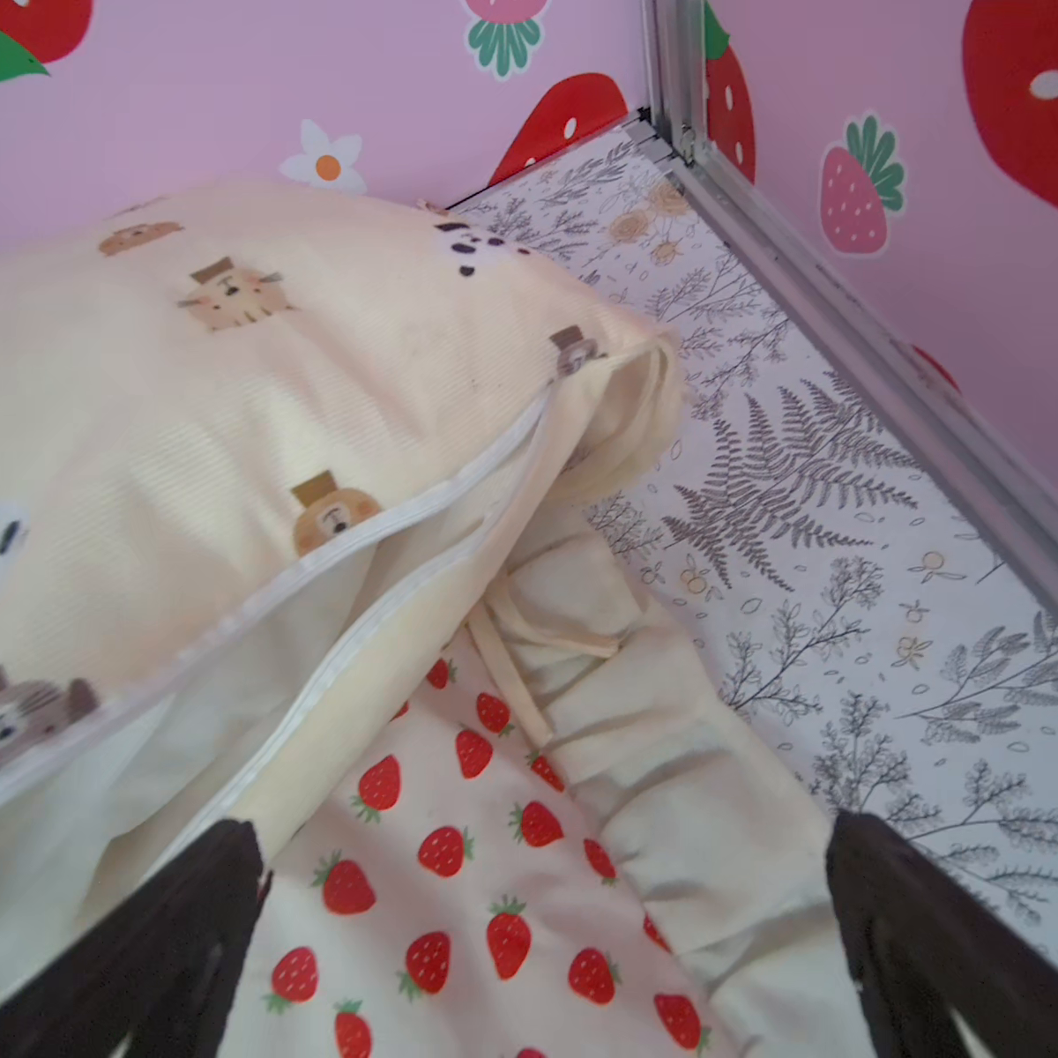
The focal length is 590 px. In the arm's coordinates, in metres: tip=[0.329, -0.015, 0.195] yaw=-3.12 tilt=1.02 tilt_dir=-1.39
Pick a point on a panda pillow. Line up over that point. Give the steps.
Panda pillow: at (73, 413)
Spot straight below the gripper: (655, 888)
Error right in the image ≈ -0.140 m
Error up in the image ≈ 0.108 m
Image right, in the arm's axes = (cos(yaw), sin(yaw)) = (cos(-3.12), sin(-3.12)) = (-1.000, -0.022)
Image up, in the arm's axes = (-sin(yaw), cos(yaw)) = (0.022, -1.000)
Move = error right × image right + error up × image up = -0.140 × (-1.000, -0.022) + 0.108 × (0.022, -1.000) = (0.142, -0.105) m
Goal = tip + move = (0.329, -0.015) + (0.142, -0.105) = (0.471, -0.120) m
Distance to move = √(0.142² + (-0.105)²) = 0.177 m
Lined up already (within 0.02 m)? 0.177 ≥ 0.02, so no
